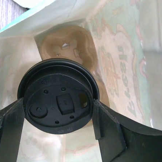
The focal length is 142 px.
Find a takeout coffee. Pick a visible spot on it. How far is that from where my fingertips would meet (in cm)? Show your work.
Where the fingertips would meet: pixel (59, 103), depth: about 14.9 cm
Takeout coffee: pixel (58, 94), depth: about 13.9 cm
Ahead = object depth - fingertip depth = 13.9 - 14.9 = -1.0 cm
Right of the fingertips: about -0.1 cm
Down from the fingertips: about -1.0 cm
Distance = sqrt(ahead^2 + right^2 + down^2) = sqrt((-1.0)^2 + (-0.1)^2 + (-1.0)^2) = 1.4 cm
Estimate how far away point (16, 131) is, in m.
0.116
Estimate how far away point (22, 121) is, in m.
0.134
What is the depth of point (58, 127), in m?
0.154
